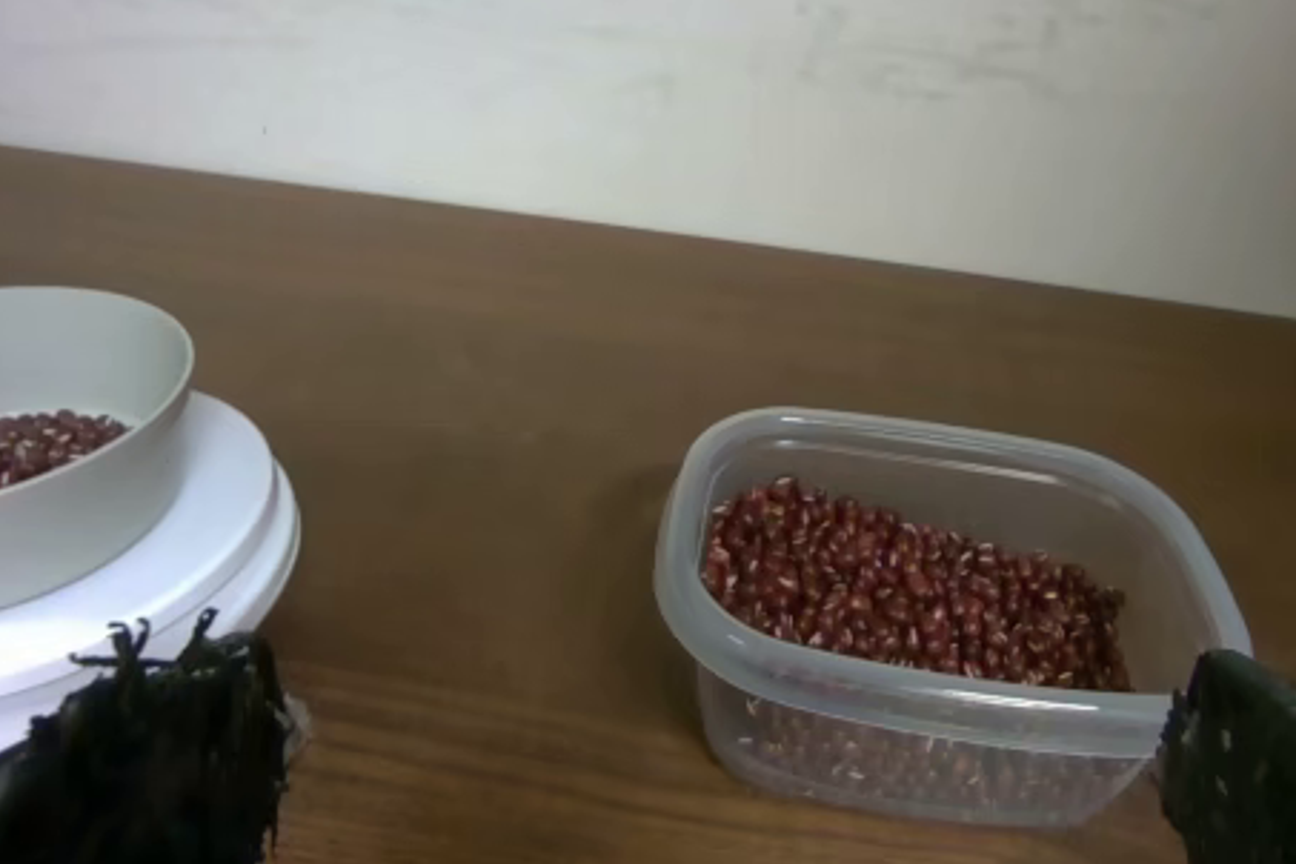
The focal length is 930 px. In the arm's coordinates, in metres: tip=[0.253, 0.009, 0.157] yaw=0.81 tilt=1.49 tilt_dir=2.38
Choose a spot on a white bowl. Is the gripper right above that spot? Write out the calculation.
White bowl: pixel (12, 350)
Where the gripper would land: below the picture
Gap right in the picture ≈ -0.237 m
Gap up in the picture ≈ 0.201 m
Picture right, in the arm's axes = (cos(yaw), sin(yaw)) = (cos(0.81), sin(0.81)) = (0.689, 0.724)
Picture up, in the arm's axes = (-sin(yaw), cos(yaw)) = (-0.724, 0.689)
Move = gap right × picture right + gap up × picture up = -0.237 × (0.689, 0.724) + 0.201 × (-0.724, 0.689) = (-0.309, -0.033) m
New position = tip + move = (0.253, 0.009) + (-0.309, -0.033) = (-0.056, -0.024) m
Length of the move = √((-0.309)² + (-0.033)²) = 0.311 m
Lined up (within 0.02 m)? 0.311 ≥ 0.02, so no
